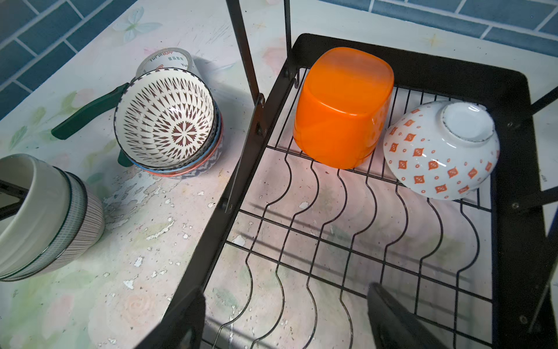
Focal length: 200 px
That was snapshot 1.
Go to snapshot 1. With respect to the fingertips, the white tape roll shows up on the left side of the frame.
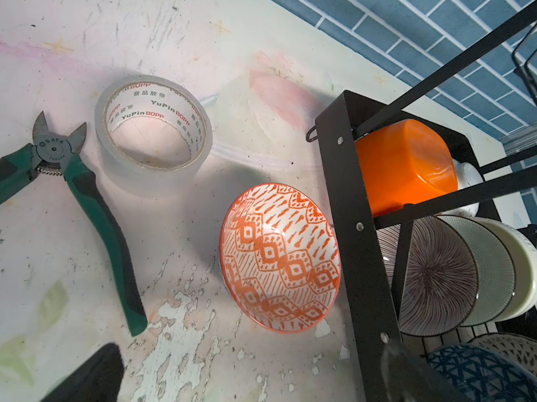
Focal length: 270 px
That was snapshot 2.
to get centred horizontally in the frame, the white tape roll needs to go right.
